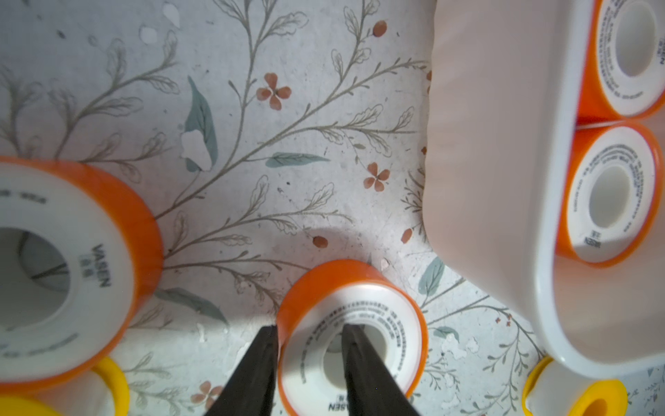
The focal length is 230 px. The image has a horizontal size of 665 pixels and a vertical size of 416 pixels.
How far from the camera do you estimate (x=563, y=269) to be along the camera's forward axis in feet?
0.384

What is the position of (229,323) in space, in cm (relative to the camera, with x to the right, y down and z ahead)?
(-4.2, 5.3, 11.2)

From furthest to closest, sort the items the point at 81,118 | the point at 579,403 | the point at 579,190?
the point at 579,403
the point at 579,190
the point at 81,118

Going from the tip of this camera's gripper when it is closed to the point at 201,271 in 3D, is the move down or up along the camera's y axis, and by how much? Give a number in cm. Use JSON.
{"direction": "up", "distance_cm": 2.3}

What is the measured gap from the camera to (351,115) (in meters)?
0.112

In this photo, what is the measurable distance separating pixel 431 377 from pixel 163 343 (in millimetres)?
152

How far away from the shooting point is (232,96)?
0.100 m

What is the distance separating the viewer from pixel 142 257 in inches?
3.44

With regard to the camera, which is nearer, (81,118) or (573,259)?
(81,118)

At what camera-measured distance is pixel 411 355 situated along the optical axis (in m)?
0.103

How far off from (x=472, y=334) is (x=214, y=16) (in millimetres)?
209

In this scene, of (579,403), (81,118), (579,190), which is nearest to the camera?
(81,118)

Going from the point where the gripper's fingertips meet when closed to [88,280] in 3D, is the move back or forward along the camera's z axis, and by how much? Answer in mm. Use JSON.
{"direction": "back", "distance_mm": 18}

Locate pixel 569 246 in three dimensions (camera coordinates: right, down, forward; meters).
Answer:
(0.132, 0.020, 0.121)

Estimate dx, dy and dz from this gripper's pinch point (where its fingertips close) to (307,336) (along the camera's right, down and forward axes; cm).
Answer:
(-0.4, -0.2, -0.3)

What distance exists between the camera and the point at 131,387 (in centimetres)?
10.6

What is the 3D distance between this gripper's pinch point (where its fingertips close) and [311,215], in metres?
0.050

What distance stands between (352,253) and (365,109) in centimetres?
6.8

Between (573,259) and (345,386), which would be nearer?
(345,386)

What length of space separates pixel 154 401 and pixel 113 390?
1.8cm

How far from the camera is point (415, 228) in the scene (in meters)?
0.127

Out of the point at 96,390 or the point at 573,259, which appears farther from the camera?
the point at 573,259

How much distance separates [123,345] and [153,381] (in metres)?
0.022

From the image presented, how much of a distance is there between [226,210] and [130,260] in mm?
38

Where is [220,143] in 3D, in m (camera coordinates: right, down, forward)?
(-0.041, -0.025, 0.101)

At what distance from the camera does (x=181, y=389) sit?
0.111 meters

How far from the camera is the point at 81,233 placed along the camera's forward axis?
76 millimetres
